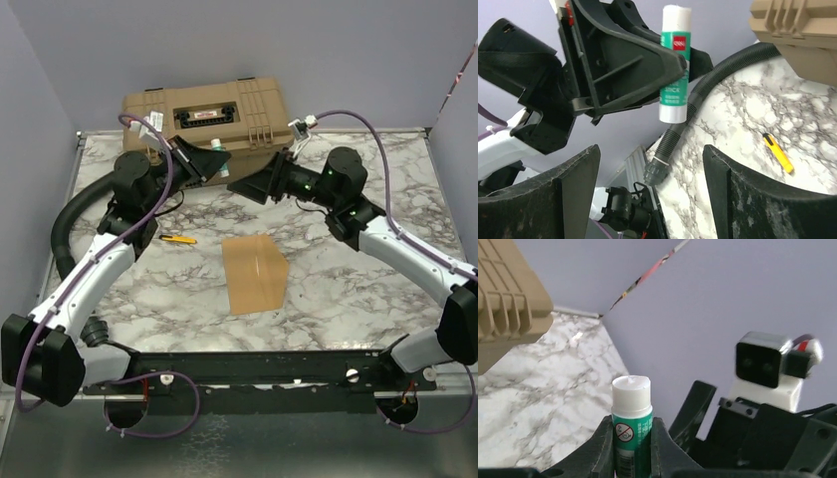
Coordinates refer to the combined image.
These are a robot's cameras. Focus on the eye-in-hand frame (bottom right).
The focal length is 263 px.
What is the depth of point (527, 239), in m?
0.519
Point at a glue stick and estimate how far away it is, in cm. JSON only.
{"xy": [631, 446], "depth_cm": 11.7}
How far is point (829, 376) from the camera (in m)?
0.651
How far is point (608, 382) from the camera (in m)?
0.770
